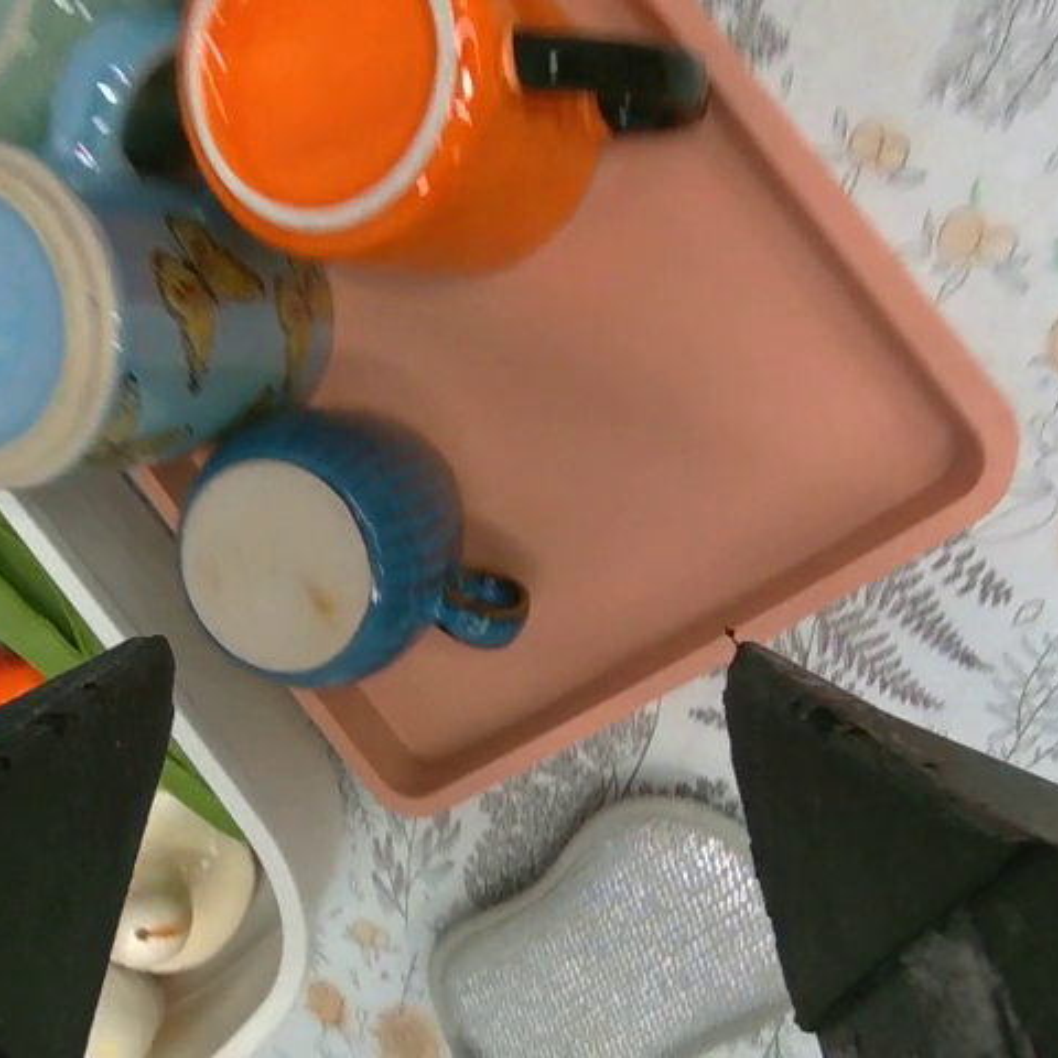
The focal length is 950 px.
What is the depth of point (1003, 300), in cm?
26.0
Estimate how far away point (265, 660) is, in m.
0.280
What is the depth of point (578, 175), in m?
0.267
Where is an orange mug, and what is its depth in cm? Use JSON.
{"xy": [402, 122], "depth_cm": 20.9}
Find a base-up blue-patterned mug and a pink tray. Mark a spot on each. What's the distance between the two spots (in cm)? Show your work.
Base-up blue-patterned mug: at (325, 574), depth ≈ 26.7 cm
Pink tray: at (702, 397), depth ≈ 28.0 cm
Difference across the image ≈ 12.1 cm
Depth difference = 28.0 - 26.7 = 1.3 cm
Straight-line distance = √(difference across the image² + depth difference²) = √(12.1² + 1.3²) = 12.2 cm
